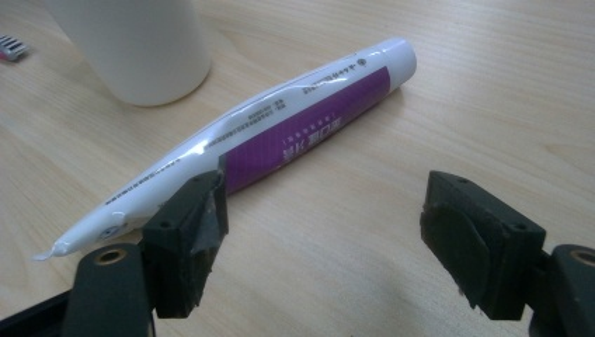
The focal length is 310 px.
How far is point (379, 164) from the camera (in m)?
0.160
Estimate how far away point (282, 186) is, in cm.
15.7
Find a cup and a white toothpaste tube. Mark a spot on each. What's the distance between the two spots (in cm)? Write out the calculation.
Cup: pixel (136, 38), depth ~ 16.0 cm
White toothpaste tube: pixel (284, 121), depth ~ 15.0 cm
Offset in the image plane ~ 9.0 cm
Depth offset = 16.0 - 15.0 = 1.0 cm
Straight-line distance = sqrt(offset in the image plane**2 + depth offset**2) = sqrt(9.0**2 + 1.0**2) = 9.1 cm
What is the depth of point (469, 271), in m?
0.074
